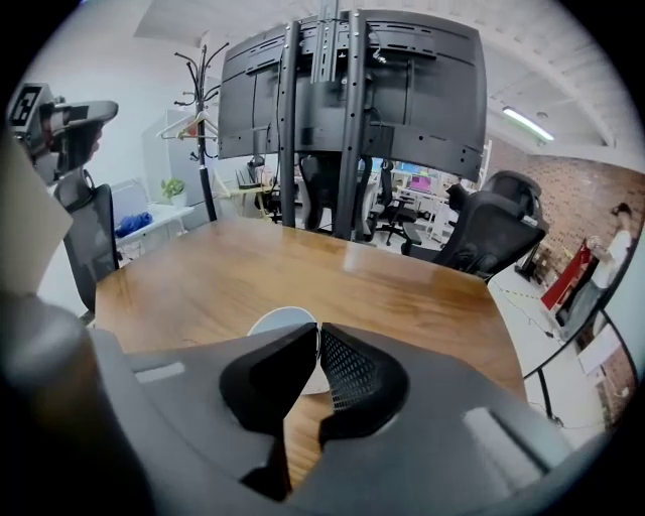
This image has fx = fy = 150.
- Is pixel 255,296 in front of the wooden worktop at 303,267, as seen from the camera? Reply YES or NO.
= YES
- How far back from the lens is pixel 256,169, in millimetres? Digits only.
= 1844
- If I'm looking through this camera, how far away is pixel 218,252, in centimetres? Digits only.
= 37.2
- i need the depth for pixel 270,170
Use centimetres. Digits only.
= 179.7
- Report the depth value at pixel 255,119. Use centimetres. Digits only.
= 49.7
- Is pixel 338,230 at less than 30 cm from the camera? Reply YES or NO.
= NO
